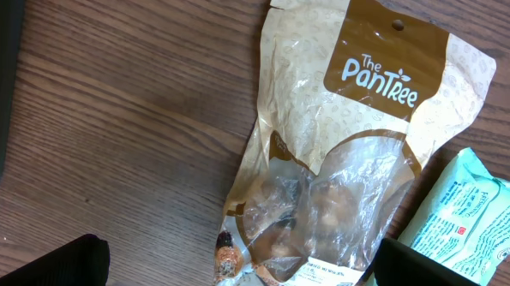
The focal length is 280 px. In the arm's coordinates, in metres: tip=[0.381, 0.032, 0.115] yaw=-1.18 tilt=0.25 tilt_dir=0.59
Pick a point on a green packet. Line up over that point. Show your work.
Green packet: pixel (457, 230)
Spot straight below the gripper: (243, 167)
Error right in the image ≈ 0.148 m
Error up in the image ≈ -0.037 m
Image right, in the arm's axes = (cos(yaw), sin(yaw)) = (cos(-1.18), sin(-1.18)) = (0.381, -0.925)
Image up, in the arm's axes = (-sin(yaw), cos(yaw)) = (0.925, 0.381)
Move = error right × image right + error up × image up = 0.148 × (0.381, -0.925) + (-0.037) × (0.925, 0.381) = (0.022, -0.151) m
Goal = tip + move = (0.381, 0.032) + (0.022, -0.151) = (0.403, -0.119) m
Length of the move = √(0.022² + (-0.151)²) = 0.153 m
Lined up to begin with (within 0.02 m)? 0.153 ≥ 0.02, so no
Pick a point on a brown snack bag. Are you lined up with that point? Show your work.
Brown snack bag: pixel (375, 82)
Spot straight below the gripper: (243, 167)
Error right in the image ≈ 0.077 m
Error up in the image ≈ 0.060 m
Image right, in the arm's axes = (cos(yaw), sin(yaw)) = (cos(-1.18), sin(-1.18)) = (0.381, -0.925)
Image up, in the arm's axes = (-sin(yaw), cos(yaw)) = (0.925, 0.381)
Move = error right × image right + error up × image up = 0.077 × (0.381, -0.925) + 0.060 × (0.925, 0.381) = (0.085, -0.048) m
Goal = tip + move = (0.381, 0.032) + (0.085, -0.048) = (0.466, -0.016) m
Length of the move = √(0.085² + (-0.048)²) = 0.098 m
Lined up (within 0.02 m)? 0.098 ≥ 0.02, so no
